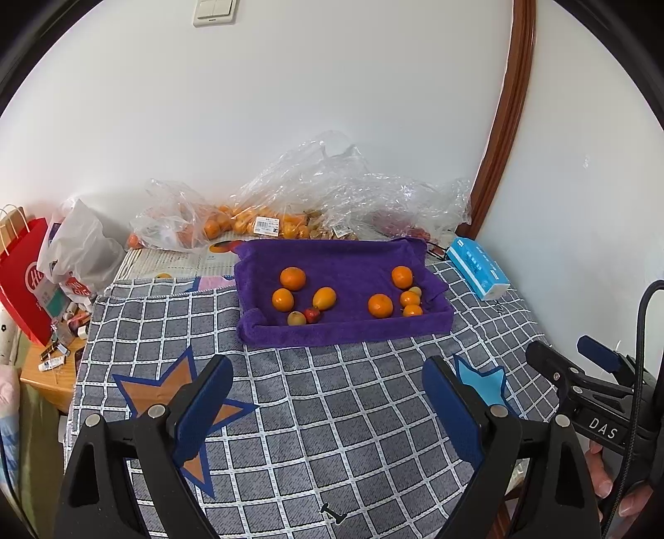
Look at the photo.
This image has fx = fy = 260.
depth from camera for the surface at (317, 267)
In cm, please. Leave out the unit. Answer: 47.3
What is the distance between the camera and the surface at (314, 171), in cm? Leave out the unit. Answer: 50.3
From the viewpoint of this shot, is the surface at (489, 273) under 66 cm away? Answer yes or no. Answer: Yes
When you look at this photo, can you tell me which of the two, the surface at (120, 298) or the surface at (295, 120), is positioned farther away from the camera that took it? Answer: surface at (295, 120)
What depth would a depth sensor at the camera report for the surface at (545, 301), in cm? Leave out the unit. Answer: 50.0
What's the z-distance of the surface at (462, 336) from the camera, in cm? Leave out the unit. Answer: 39.5
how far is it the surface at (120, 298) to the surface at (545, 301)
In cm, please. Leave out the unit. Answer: 95.1
